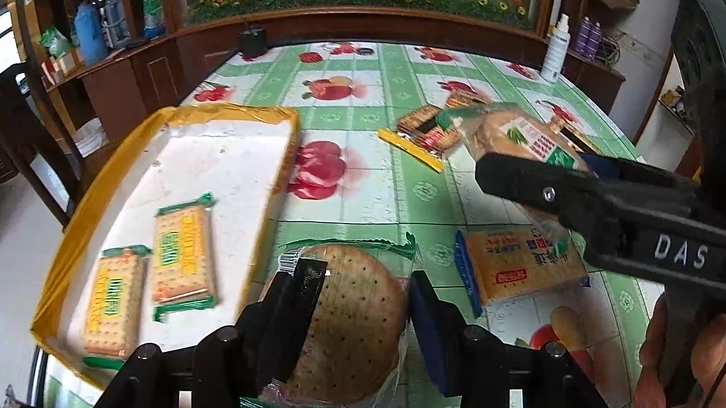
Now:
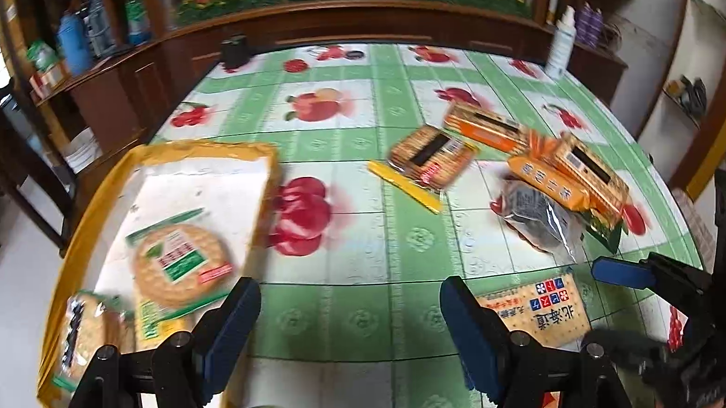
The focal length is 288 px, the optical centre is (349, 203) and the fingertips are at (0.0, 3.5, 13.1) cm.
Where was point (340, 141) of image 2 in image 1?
[352, 116]
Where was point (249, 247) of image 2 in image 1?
[270, 192]
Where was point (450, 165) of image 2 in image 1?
[451, 134]
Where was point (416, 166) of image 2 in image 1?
[420, 133]
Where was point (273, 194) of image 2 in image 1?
[294, 152]
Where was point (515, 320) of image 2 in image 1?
[514, 255]
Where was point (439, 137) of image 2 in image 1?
[441, 113]
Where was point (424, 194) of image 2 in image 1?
[428, 156]
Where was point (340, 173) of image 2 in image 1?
[353, 139]
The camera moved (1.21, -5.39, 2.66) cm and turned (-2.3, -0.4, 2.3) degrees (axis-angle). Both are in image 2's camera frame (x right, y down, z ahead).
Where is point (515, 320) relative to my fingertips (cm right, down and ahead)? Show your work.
Match in image 1: (514, 255)
Lens distortion: too large to triangulate
Estimated depth ≈ 16.0 cm
Right of the camera ≈ 11.3 cm
Down from the camera ≈ 7.9 cm
Offset = (right, down, depth) - fingertips = (11.3, 7.9, 16.0) - (0.0, 3.5, 13.1) = (11.3, 4.4, 2.9) cm
Between the fingers? no
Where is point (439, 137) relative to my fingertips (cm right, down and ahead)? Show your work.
Match in image 1: (441, 113)
Lens distortion: too large to triangulate
Estimated depth ≈ 28.3 cm
Right of the camera ≈ 9.4 cm
Down from the camera ≈ -6.9 cm
Offset = (right, down, depth) - fingertips = (9.4, -6.9, 28.3) - (0.0, 3.5, 13.1) = (9.4, -10.4, 15.2) cm
Between the fingers? no
